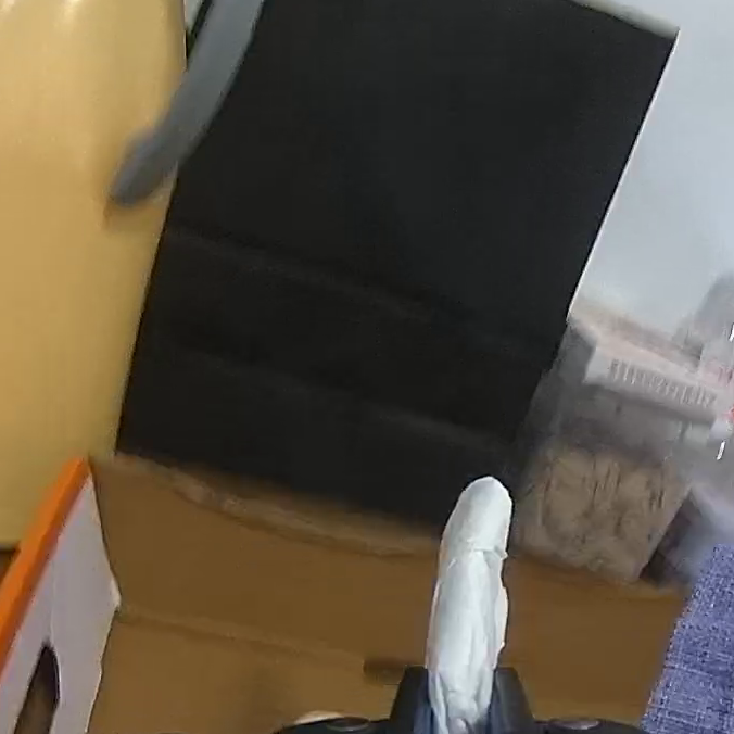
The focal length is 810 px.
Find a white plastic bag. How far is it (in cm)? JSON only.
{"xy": [469, 620], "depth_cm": 13.3}
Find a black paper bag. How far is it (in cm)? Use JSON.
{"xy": [402, 240], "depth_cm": 42.6}
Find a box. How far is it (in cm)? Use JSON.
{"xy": [271, 598], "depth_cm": 31.7}
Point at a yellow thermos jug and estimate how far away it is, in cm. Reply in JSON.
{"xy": [22, 240], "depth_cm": 26.0}
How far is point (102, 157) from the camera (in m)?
0.262
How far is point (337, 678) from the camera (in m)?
0.327
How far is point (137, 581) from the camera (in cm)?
30.3
